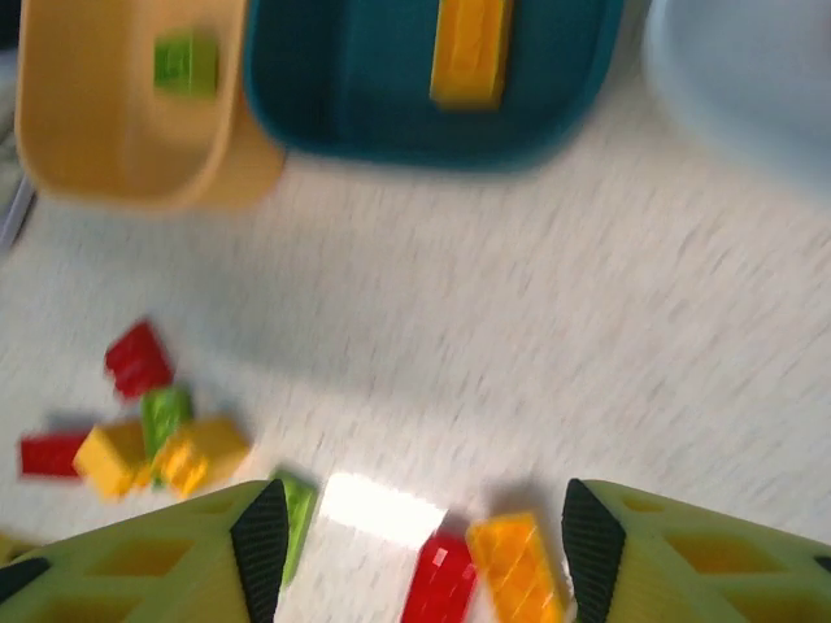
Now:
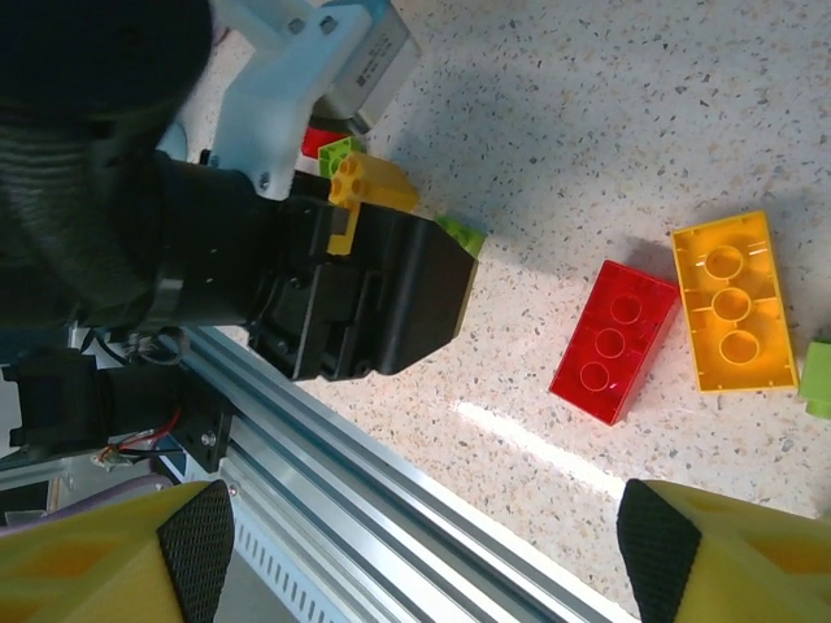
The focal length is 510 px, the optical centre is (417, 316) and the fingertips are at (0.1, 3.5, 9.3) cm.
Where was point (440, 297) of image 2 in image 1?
out of view
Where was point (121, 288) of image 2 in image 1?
out of view
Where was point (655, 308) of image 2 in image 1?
[465, 581]
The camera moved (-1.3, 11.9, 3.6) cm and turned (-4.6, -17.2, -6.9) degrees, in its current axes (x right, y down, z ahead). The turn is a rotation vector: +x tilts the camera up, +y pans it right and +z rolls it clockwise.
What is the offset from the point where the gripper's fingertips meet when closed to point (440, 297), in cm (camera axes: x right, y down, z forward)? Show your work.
In image 1: out of view, so can't triangulate
Estimated depth ≈ 19.4 cm
Right of the camera = (x − centre x) × depth / focal length = (440 − 417) × 19.4 / 510 = 0.9 cm
Down from the camera = (y − centre y) × depth / focal length = (297 − 316) × 19.4 / 510 = -0.7 cm
From the fingertips = (right, down, depth) − fingertips = (0.9, -0.7, 19.4) − (0.1, 3.5, 9.3) = (0.8, -4.2, 10.1) cm
Between the fingers? no
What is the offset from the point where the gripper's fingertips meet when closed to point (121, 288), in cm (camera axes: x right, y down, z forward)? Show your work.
In image 1: out of view, so can't triangulate
Estimated depth ≈ 14.1 cm
Right of the camera = (x − centre x) × depth / focal length = (121 − 417) × 14.1 / 510 = -8.2 cm
Down from the camera = (y − centre y) × depth / focal length = (288 − 316) × 14.1 / 510 = -0.8 cm
From the fingertips = (right, down, depth) − fingertips = (-8.2, -0.8, 14.1) − (0.1, 3.5, 9.3) = (-8.3, -4.3, 4.8) cm
Between the fingers? no
